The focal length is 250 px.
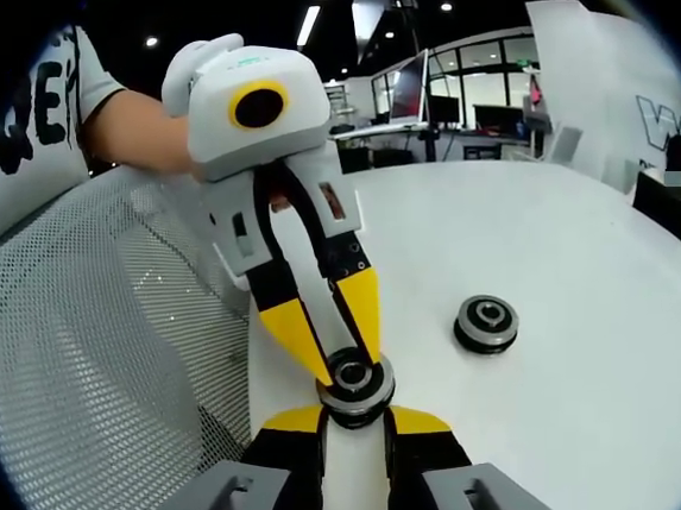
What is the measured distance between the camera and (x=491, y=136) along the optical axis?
1688mm

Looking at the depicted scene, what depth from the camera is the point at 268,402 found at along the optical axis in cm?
12.9

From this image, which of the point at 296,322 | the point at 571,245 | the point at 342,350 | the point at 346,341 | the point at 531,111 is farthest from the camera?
the point at 531,111

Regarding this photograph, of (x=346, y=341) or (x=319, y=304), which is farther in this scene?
(x=319, y=304)

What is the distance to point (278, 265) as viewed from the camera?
0.394ft

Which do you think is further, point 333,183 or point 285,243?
point 285,243

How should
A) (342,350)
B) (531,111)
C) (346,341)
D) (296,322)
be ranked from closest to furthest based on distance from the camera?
(296,322) → (342,350) → (346,341) → (531,111)

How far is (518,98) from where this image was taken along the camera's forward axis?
6.703 ft

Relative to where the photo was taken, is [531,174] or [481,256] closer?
[481,256]

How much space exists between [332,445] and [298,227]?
0.289 metres

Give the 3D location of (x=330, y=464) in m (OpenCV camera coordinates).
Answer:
(-0.007, 0.103, 0.092)

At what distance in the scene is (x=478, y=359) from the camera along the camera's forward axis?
0.129 metres

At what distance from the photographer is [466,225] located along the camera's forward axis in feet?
0.937

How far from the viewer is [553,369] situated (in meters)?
0.104

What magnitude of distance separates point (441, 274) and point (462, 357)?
9.1 cm

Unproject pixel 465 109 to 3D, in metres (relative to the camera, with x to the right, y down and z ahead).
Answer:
(1.798, -2.240, 2.964)

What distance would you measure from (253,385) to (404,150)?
8.166 ft

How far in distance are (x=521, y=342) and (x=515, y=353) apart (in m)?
0.012

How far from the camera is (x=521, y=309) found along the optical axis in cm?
15.4

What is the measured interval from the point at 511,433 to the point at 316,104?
193 mm

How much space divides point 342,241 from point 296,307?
0.040m

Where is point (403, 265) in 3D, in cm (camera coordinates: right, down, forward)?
(5.9, 1.0, 23.0)

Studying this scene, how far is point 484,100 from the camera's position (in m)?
2.578
